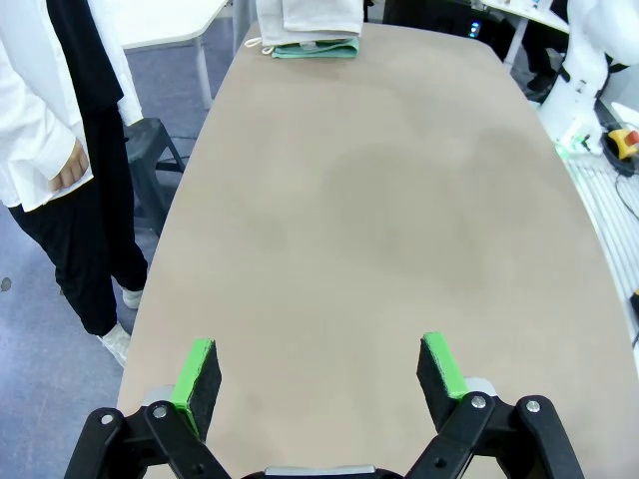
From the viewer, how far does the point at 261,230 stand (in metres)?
0.41

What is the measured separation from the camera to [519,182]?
0.48 m

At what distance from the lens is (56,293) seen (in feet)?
4.19

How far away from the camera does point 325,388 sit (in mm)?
311

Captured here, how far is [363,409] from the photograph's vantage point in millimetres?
301

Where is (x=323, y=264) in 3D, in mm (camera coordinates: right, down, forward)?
(6, 20, 384)

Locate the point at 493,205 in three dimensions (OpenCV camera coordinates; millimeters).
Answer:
(235, -55, 446)

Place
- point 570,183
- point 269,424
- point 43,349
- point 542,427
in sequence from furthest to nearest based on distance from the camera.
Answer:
point 43,349, point 570,183, point 269,424, point 542,427

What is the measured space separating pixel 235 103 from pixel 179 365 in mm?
419

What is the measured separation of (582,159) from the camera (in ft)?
2.39

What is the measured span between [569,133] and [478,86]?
306mm

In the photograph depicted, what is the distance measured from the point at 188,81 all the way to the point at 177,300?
7.480 ft

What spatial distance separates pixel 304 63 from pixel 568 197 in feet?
1.72

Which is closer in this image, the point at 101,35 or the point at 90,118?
the point at 101,35

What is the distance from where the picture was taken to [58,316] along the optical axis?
1224 millimetres

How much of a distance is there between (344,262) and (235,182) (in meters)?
0.18

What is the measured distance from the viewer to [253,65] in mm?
626

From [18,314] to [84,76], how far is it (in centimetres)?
128.8

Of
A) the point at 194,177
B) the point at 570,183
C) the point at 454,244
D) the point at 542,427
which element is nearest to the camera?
the point at 542,427

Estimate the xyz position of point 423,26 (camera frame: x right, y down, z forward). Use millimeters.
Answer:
(537, -1122, 1560)

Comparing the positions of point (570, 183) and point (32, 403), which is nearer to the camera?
point (570, 183)

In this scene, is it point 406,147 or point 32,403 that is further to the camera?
point 32,403

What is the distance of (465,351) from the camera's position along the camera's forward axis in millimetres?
334
